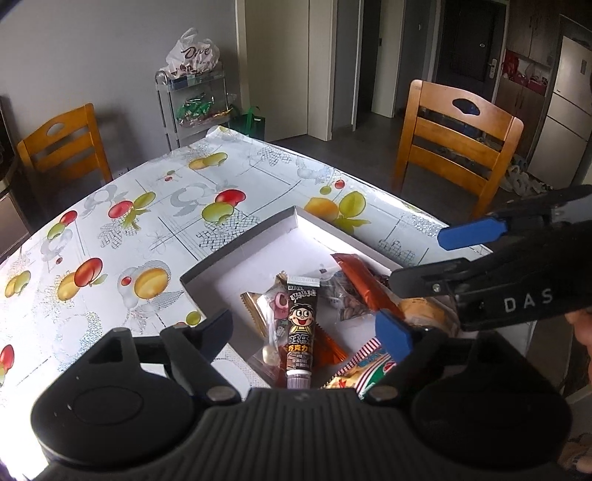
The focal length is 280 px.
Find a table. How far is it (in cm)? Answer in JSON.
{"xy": [148, 237], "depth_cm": 40.2}
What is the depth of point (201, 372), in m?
0.067
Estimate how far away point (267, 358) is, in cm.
23.0
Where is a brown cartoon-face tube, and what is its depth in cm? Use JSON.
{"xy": [302, 326], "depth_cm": 25.0}
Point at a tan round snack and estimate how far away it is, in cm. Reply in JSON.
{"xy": [422, 315], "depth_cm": 25.2}
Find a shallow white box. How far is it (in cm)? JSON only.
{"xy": [237, 255], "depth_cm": 35.1}
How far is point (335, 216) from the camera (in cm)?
42.9
